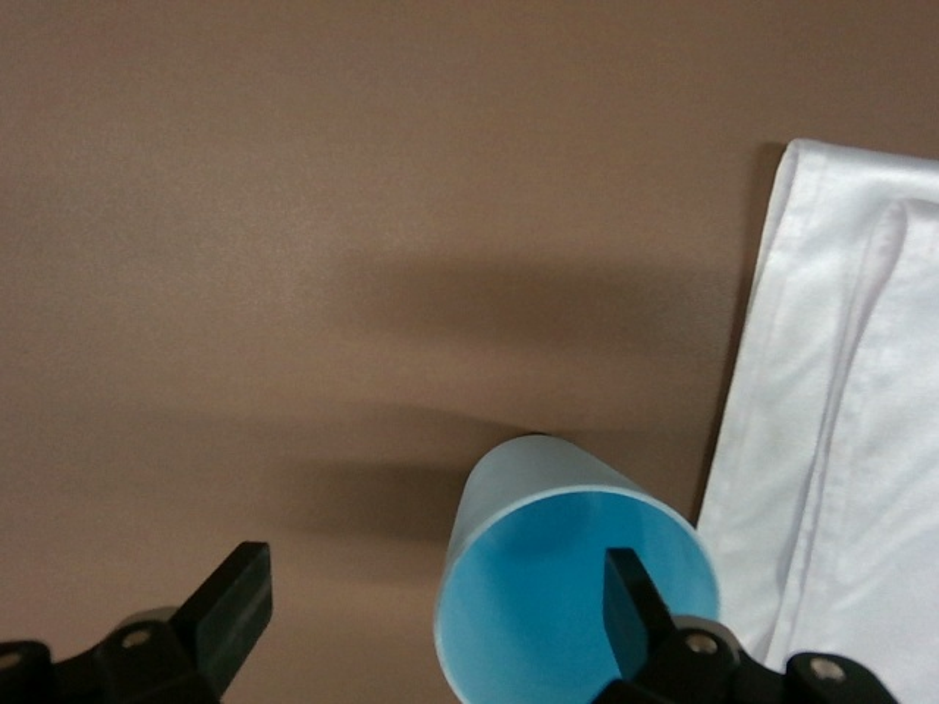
if the hand moves 1.1 centimeters straight ahead, does it still fall short of the light-blue tapered plastic cup at pixel (520, 637)
Yes.

What vertical correction in the tool frame aligns the tool tip with the light-blue tapered plastic cup at pixel (520, 637)? No need to be exact.
3 centimeters down.

How distant is the cloth at pixel (819, 521) from the gripper fingertips? No need to be exact.
17 centimeters.

is the light-blue tapered plastic cup at pixel (520, 637) left of the jaws
No.

